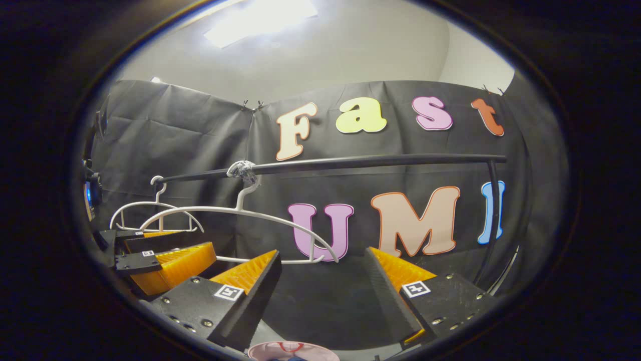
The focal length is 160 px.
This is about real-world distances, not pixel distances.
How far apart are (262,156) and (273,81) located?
738mm

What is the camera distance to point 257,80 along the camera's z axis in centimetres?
94.0

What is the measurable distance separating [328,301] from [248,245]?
49.9 centimetres

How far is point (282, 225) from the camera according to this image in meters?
0.703

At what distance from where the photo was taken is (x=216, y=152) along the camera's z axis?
711 mm

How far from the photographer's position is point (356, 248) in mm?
562

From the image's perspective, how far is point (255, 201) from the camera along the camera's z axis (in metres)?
0.784

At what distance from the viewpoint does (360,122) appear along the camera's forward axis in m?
0.691

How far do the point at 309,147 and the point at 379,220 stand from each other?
19.37 inches

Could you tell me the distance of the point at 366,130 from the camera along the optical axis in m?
0.668

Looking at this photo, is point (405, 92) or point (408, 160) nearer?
point (408, 160)

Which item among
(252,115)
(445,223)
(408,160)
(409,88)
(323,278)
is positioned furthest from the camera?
(252,115)

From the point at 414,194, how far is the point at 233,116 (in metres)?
1.134

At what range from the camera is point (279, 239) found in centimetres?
68.3

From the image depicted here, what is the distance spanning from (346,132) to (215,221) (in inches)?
31.74

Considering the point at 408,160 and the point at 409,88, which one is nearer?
the point at 408,160

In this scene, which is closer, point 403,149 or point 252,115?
point 403,149

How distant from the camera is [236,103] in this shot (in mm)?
883

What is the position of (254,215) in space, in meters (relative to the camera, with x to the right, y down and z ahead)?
(-0.115, 0.059, 0.247)

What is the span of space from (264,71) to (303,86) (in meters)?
0.407

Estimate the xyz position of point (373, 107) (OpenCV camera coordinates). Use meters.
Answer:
(0.262, -0.444, 0.689)

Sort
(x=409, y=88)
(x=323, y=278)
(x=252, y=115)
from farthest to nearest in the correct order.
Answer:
(x=252, y=115) > (x=409, y=88) > (x=323, y=278)

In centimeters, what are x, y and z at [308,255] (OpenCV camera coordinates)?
(-5.9, 35.6, 63.1)
